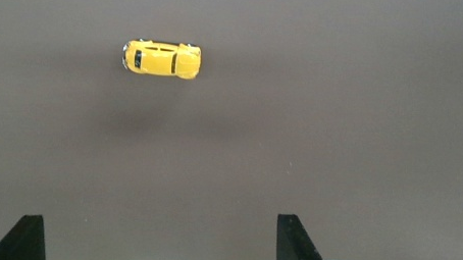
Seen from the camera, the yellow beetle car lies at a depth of 53.8 centimeters.
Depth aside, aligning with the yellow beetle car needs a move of 3.3 centimeters to the left and 4.8 centimeters up.
